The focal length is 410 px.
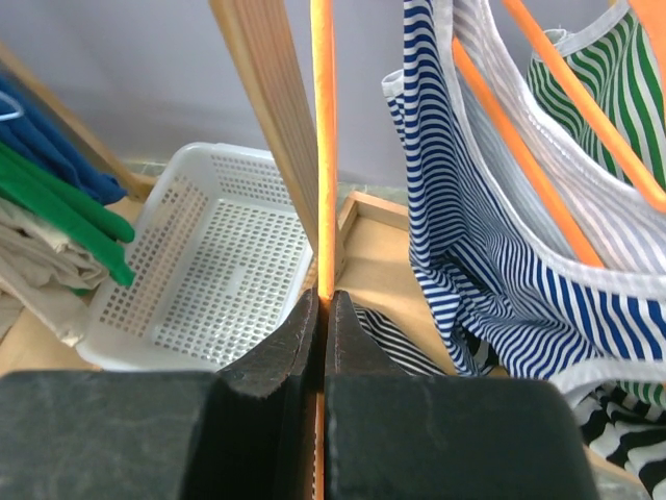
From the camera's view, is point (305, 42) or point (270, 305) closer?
point (305, 42)

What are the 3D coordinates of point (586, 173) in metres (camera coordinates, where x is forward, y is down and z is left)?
(0.196, -0.036, -0.119)

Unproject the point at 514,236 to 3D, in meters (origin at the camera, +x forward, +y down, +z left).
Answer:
(0.285, -0.008, -0.121)

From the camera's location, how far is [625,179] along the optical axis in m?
0.19

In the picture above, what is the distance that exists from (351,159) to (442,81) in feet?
1.18

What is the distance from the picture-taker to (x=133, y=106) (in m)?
0.65

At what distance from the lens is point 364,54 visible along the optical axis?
18.24 inches

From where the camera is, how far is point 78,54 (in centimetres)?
56.7

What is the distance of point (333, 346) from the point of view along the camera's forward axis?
0.301ft

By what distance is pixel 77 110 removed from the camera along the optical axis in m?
0.69

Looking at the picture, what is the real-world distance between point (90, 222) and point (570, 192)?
463 mm

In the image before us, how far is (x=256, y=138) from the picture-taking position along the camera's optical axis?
64.8 cm

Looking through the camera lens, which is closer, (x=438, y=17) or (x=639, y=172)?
(x=639, y=172)

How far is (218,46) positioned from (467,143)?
0.36 metres

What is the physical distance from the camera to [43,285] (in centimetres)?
43.4

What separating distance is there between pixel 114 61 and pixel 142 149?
213 millimetres

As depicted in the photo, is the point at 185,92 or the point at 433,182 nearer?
the point at 433,182

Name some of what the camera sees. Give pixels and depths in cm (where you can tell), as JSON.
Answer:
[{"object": "orange hanger", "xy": [323, 156]}, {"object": "wooden post", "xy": [269, 115], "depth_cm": 28.5}]
